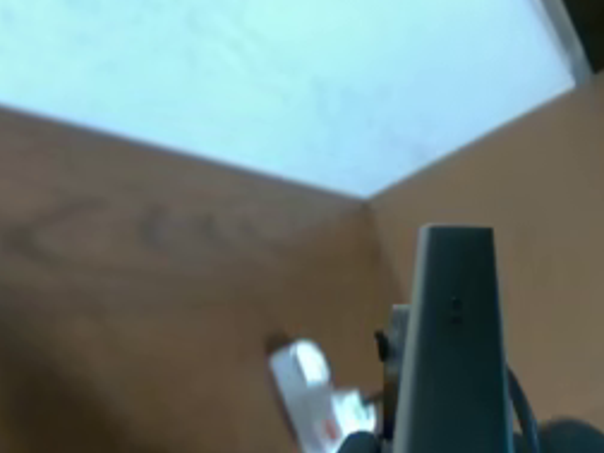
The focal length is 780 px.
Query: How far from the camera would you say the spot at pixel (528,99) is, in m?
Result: That's 1.017 m.
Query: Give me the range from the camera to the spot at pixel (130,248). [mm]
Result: The spot at pixel (130,248) sits about 642 mm away.
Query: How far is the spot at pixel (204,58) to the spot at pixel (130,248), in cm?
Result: Estimated: 15.9 cm.
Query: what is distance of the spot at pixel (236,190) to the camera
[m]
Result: Roughly 0.840 m from the viewpoint.
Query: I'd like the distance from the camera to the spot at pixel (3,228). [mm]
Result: I'd say 538 mm.
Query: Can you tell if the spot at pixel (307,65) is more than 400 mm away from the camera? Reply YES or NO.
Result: YES.
